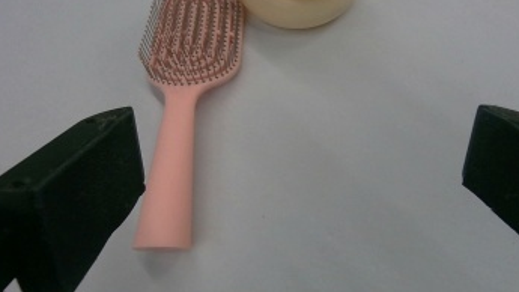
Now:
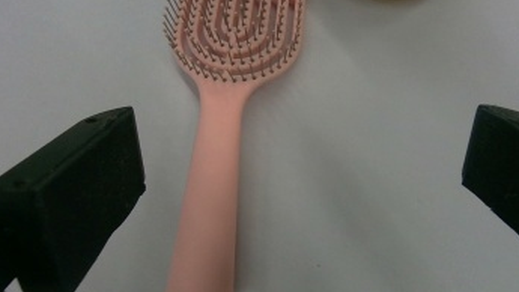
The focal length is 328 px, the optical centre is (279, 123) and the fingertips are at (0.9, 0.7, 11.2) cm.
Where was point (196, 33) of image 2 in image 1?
[163, 61]
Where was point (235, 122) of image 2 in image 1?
[189, 110]
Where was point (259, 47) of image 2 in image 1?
[208, 64]
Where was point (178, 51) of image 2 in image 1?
[149, 72]
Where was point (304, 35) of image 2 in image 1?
[242, 57]
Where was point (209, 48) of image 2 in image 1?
[172, 68]
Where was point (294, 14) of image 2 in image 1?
[233, 44]
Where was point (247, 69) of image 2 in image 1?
[199, 77]
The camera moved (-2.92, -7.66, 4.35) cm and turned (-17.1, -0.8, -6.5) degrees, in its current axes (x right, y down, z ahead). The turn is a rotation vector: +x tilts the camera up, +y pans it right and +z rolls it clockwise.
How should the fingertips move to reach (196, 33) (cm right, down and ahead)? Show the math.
Same point in image 1: (163, 61)
Lens distortion: small
Without the rotation = (163, 61) rotated by (17.1, 0.8, 6.5) degrees = (169, -64)
Shift in y = -64 - 33 = -97 px
Pixels from centre = -64 - 123 = -187 px
Depth = (focal length · move down - pixels from centre · move ahead) / shift = (328 · (-7.66) - (-187) · 4.35) / (-97) = (-2512.48 - (-813.45)) / (-97) = -1699.03 / (-97) = 17.5 cm
Right of the camera = (x - centre x) · depth / focal length = (196 - 279) · 17.5 / 328 = -4.4 cm
Down from the camera = (y - centre y) · depth / focal length = (33 - 123) · 17.5 / 328 = -4.8 cm
From the fingertips = (right, down, depth) - fingertips = (-4.4, -4.8, 17.5) - (0.9, 0.7, 11.2) = (-5.3, -5.5, 6.3) cm
Is that point where the fingertips would close? no
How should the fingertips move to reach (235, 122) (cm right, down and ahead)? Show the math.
Same point in image 1: (189, 110)
Lens distortion: small
Without the rotation = (189, 110) rotated by (17.1, 0.8, 6.5) degrees = (196, -3)
Shift in y = -3 - 122 = -125 px
Pixels from centre = -3 - 123 = -126 px
Depth = (focal length · move down - pixels from centre · move ahead) / shift = (328 · (-7.66) - (-126) · 4.35) / (-125) = (-2512.48 - (-548.1)) / (-125) = -1964.38 / (-125) = 15.7 cm
Right of the camera = (x - centre x) · depth / focal length = (235 - 279) · 15.7 / 328 = -2.1 cm
Down from the camera = (y - centre y) · depth / focal length = (122 - 123) · 15.7 / 328 = 0.0 cm
From the fingertips = (right, down, depth) - fingertips = (-2.1, 0.0, 15.7) - (0.9, 0.7, 11.2) = (-3.0, -0.7, 4.5) cm
Is that point where the fingertips would close? no
